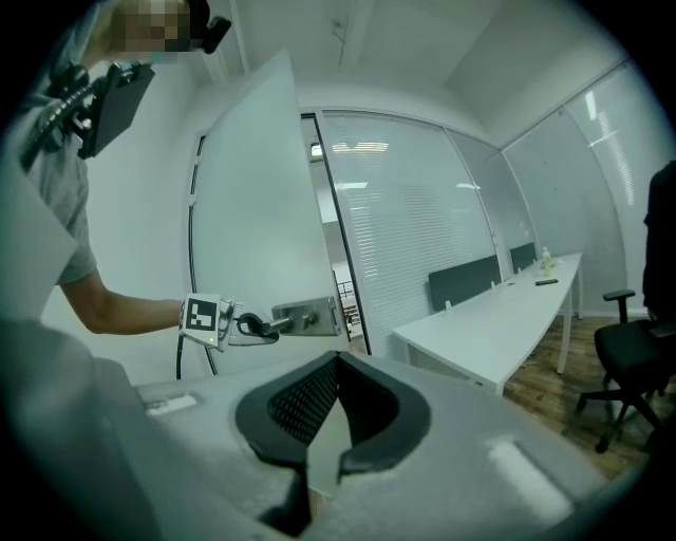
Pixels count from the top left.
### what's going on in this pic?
Someone wearing a device with a square black-and-white marker on the hand is at a frosted door's handle, in an office with a white desk and a black chair.

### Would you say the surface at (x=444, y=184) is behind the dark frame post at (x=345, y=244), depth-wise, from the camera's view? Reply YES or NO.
YES

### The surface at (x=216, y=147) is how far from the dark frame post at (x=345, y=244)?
roughly 42.8 inches

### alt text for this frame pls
Fisheye view from a gripper in a white office, with a person's arm reaching to a door handle beside a long desk.

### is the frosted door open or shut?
It's partly open.

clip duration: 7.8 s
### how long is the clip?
7.8 s

